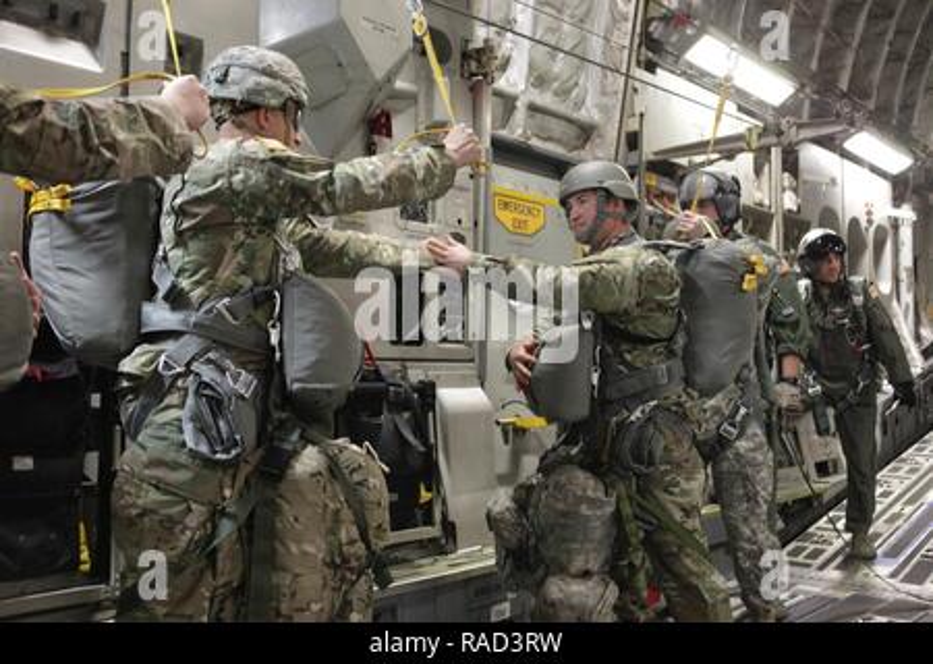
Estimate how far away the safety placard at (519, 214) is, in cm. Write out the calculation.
Edge pixels: (492, 194), (554, 206)
Physical size ≈ 37.0 cm
Apparent size = sqrt((554 - 492)^2 + (206 - 194)^2) = 63 px
Focal length ≈ 820 px
Depth = focal length * physical size / apparent size = 820 * 37.0 / 63 = 481.6 cm
